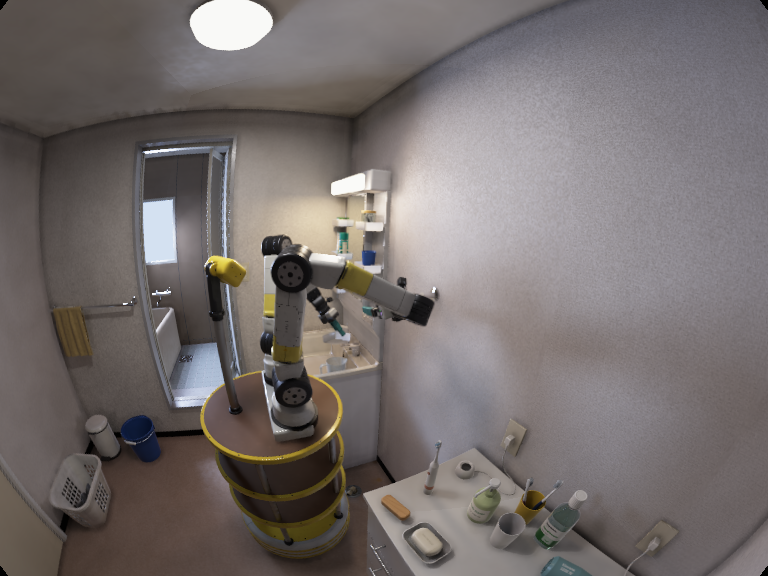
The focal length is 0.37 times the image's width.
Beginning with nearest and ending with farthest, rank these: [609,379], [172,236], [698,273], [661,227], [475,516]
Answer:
[698,273] < [661,227] < [609,379] < [475,516] < [172,236]

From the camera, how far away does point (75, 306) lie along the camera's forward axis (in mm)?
1100

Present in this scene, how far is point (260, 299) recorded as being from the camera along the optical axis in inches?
68.63

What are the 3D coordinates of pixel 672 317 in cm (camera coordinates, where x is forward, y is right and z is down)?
(35.4, 56.7, 5.8)

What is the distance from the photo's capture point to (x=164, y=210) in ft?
7.57

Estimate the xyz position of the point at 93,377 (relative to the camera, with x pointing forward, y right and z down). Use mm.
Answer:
(1226, -2112, 651)

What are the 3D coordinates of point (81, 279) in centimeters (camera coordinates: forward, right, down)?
(110.2, -196.4, -5.5)

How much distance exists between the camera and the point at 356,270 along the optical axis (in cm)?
69.5

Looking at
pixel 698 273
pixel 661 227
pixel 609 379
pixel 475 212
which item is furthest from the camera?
pixel 475 212

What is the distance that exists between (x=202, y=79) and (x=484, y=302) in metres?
1.56

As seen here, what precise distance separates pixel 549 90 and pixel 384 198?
93.3 centimetres

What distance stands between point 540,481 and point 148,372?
226.7cm

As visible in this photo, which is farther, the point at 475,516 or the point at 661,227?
the point at 475,516

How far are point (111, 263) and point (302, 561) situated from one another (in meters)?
2.04

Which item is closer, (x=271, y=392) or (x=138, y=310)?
(x=271, y=392)

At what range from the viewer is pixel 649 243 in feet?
1.29

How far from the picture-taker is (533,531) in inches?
20.18

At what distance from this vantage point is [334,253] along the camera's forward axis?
1790 mm

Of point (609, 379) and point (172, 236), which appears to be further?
point (172, 236)

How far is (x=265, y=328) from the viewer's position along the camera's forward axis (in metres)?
1.07

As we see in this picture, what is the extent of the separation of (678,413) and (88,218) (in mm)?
2649

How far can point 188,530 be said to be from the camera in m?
0.92

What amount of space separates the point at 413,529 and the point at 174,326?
2.99m
